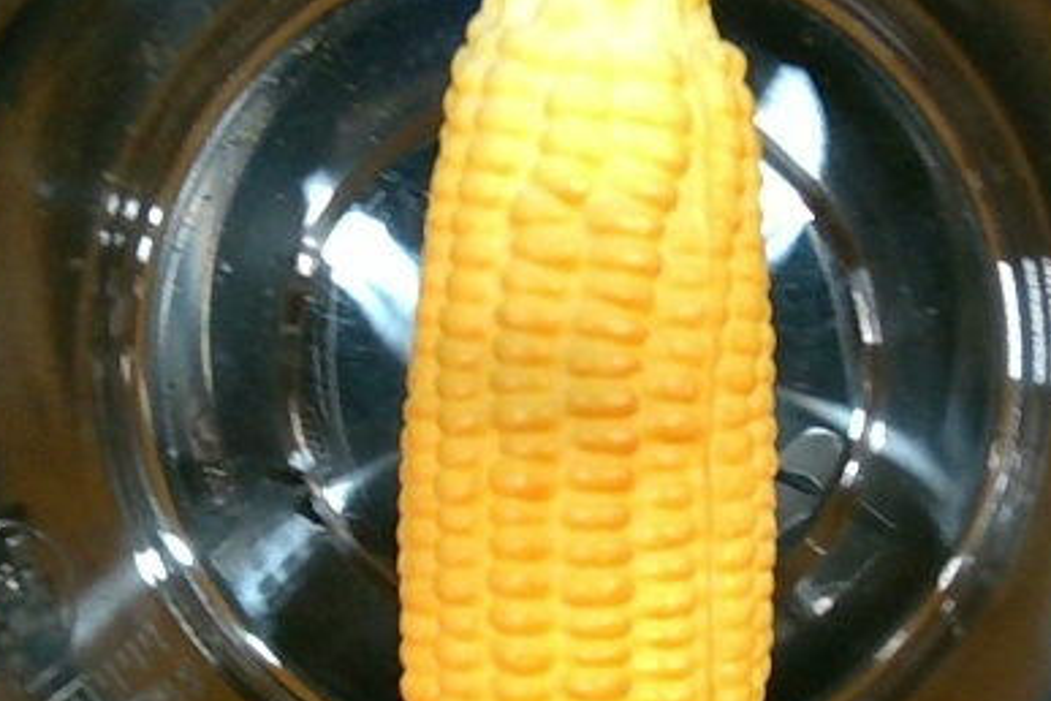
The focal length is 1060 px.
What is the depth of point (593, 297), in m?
0.11
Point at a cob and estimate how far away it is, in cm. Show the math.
Position in the image: (587, 536)
Opposite edges: (411, 392), (770, 402)
Span in pixels = sqrt((770 - 411)^2 + (402 - 392)^2) = 359 px
Actual span: about 4.1 cm
Distance from the camera = focal length * actual span / span in pixels = 1060 * 4.1 / 359 = 12.1 cm
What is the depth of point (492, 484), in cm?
11.6
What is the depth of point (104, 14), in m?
0.18
